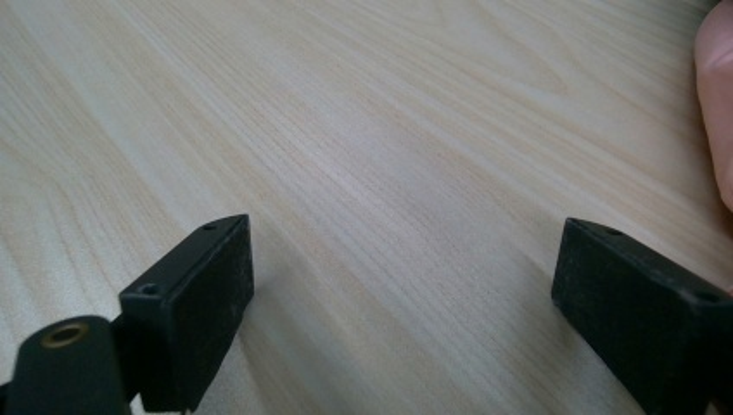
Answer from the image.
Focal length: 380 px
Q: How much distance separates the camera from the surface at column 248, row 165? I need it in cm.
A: 12.2
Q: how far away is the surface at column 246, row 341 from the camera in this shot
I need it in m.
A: 0.096
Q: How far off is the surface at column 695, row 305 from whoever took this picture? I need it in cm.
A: 5.5
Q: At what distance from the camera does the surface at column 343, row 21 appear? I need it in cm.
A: 15.8
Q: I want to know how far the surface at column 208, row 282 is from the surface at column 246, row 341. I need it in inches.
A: 1.5
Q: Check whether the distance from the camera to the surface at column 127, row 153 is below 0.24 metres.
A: Yes
